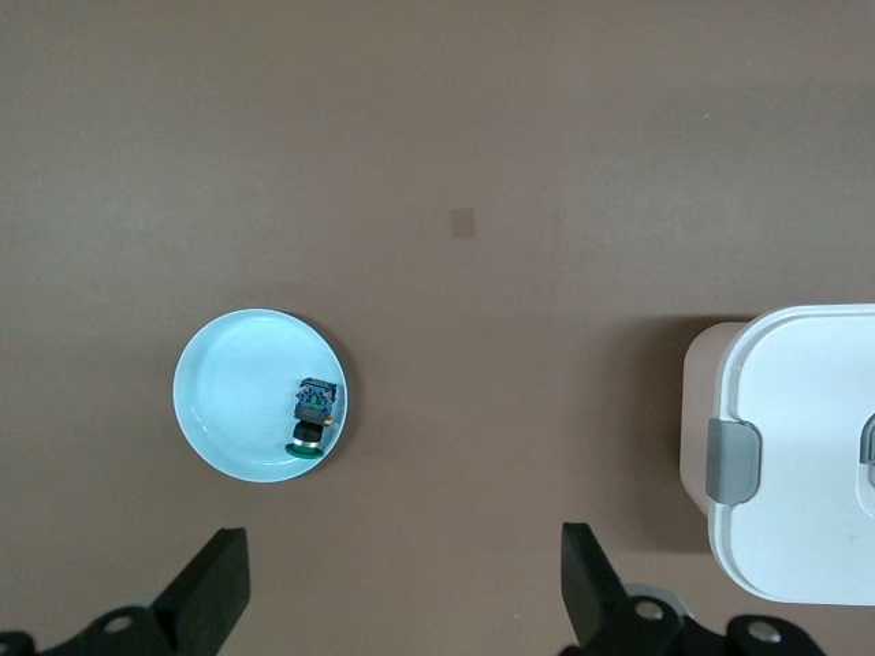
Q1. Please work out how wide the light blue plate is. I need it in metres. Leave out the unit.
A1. 0.185

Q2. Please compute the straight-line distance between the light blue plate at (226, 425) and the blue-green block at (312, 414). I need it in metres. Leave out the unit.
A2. 0.110

